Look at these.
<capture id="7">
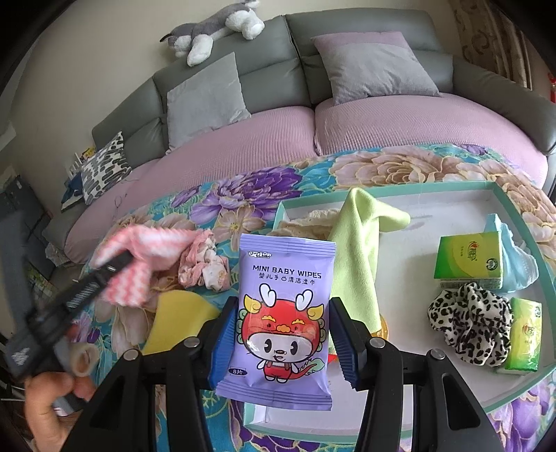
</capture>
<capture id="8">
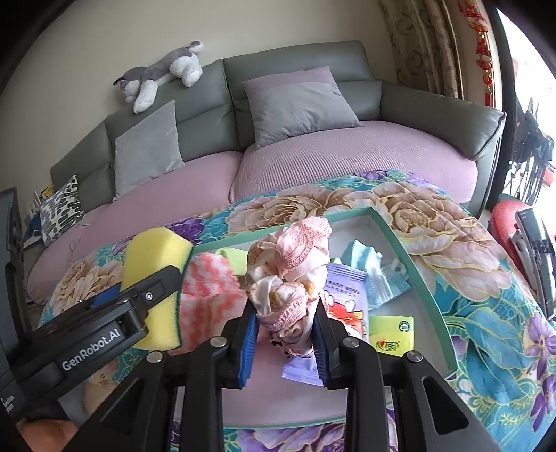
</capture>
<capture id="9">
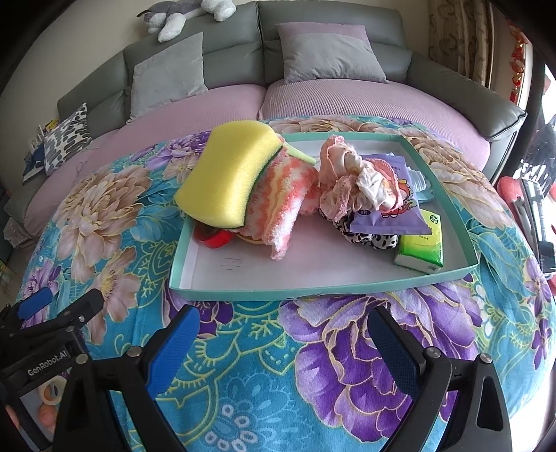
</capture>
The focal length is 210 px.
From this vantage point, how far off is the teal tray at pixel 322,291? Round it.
~6 inches

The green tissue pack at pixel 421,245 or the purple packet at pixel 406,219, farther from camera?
the green tissue pack

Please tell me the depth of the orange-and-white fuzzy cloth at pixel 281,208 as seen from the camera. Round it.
~6 inches

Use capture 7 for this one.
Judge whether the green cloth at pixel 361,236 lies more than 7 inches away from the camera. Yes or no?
no

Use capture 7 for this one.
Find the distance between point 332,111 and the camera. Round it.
~22 inches

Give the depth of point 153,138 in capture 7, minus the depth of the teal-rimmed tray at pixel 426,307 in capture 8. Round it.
30 inches

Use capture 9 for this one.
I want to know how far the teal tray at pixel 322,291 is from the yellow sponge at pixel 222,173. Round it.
~5 inches

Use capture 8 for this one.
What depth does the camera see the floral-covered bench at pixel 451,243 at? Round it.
~8 inches

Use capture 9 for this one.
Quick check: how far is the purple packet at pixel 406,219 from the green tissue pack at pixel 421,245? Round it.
~2 inches

